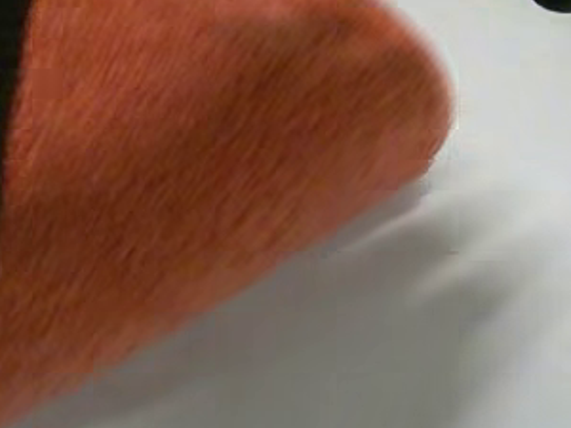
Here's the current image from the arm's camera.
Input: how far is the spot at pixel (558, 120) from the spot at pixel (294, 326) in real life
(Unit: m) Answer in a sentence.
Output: The segment joining the spot at pixel (294, 326) and the spot at pixel (558, 120) has a length of 0.207m.
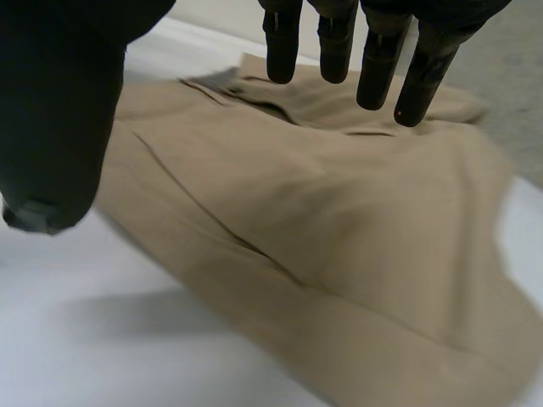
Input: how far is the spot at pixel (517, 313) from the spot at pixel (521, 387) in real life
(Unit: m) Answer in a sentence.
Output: The segment joining the spot at pixel (521, 387) and the spot at pixel (517, 313) has a length of 0.068m.
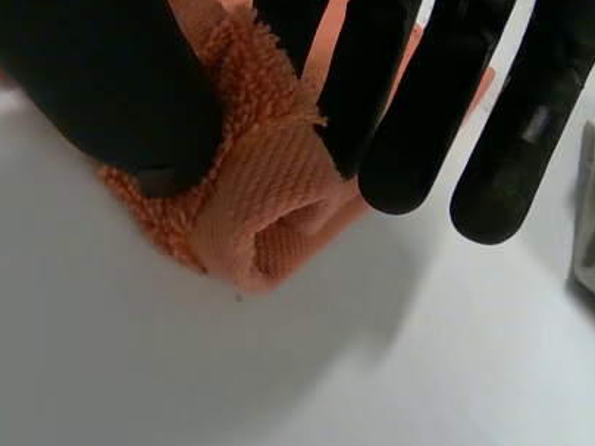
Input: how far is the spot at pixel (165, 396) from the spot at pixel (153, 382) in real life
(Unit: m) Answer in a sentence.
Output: The segment joining the spot at pixel (153, 382) and the spot at pixel (165, 396) has a length of 0.004m.
